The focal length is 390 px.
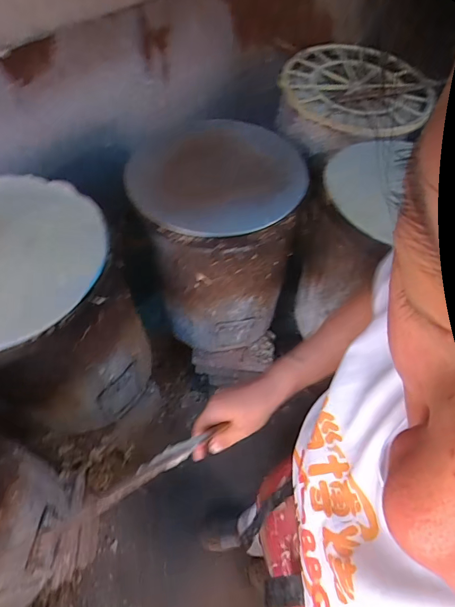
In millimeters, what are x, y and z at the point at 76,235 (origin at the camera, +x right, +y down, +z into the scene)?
(-268, -120, 691)

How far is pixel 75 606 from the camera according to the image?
1111 mm

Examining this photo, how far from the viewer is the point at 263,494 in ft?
2.617

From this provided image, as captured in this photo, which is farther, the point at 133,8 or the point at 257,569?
the point at 257,569

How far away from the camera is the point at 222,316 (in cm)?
97.9

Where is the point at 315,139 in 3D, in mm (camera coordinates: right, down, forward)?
(226, -419, 997)

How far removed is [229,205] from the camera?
2.517ft

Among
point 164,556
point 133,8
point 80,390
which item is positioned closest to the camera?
point 80,390

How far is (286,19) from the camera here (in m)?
1.124

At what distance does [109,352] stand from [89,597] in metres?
0.818

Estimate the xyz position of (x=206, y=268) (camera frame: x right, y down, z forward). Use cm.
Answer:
(-4.5, -7.4, 81.2)

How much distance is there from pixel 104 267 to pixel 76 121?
0.575 m

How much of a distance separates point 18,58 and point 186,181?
1.495 ft

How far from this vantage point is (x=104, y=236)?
69.1cm

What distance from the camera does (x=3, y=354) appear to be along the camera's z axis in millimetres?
586

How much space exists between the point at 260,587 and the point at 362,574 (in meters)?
1.038

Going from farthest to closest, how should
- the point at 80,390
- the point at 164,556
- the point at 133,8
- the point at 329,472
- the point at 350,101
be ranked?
the point at 164,556
the point at 350,101
the point at 133,8
the point at 80,390
the point at 329,472

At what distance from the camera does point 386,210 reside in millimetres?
764

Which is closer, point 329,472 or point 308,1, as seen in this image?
point 329,472

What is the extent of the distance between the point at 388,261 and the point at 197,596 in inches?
46.80

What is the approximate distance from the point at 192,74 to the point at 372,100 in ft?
1.652

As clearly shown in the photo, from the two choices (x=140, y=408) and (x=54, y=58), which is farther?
(x=140, y=408)

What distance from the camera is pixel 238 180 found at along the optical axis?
0.814 m
